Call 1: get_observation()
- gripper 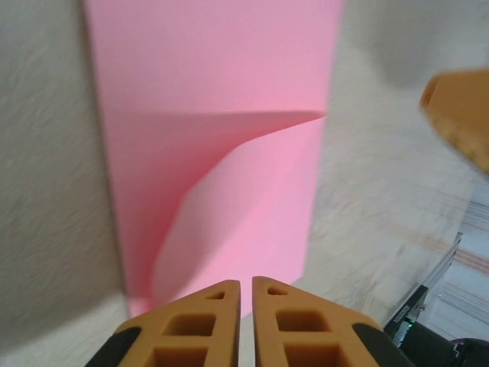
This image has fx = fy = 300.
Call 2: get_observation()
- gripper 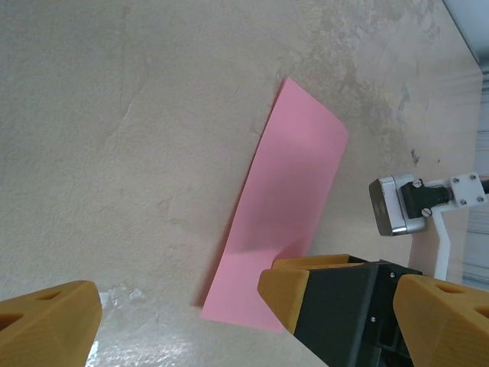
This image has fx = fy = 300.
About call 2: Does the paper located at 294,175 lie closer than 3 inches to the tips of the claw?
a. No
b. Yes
a
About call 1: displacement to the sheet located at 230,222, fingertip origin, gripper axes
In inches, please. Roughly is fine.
left: 0 inches, up: 0 inches, forward: 1 inch
